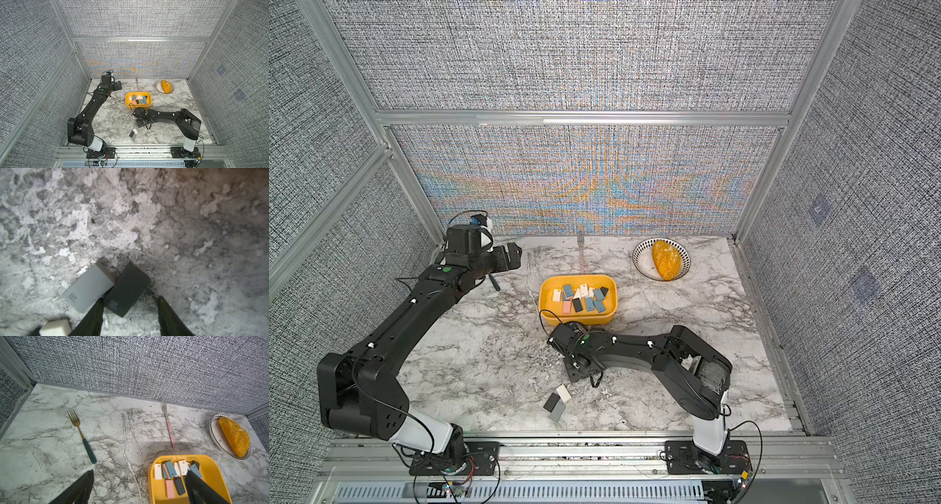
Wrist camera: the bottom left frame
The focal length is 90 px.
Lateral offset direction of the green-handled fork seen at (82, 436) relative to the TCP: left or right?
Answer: left
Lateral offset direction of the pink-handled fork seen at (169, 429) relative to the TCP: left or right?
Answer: right
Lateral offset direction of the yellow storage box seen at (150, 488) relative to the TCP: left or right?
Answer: right
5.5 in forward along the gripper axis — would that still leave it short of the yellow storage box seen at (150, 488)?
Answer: nope
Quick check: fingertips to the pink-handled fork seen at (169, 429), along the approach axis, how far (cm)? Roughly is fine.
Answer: 28 cm
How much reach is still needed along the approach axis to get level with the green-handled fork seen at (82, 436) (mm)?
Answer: 192 mm
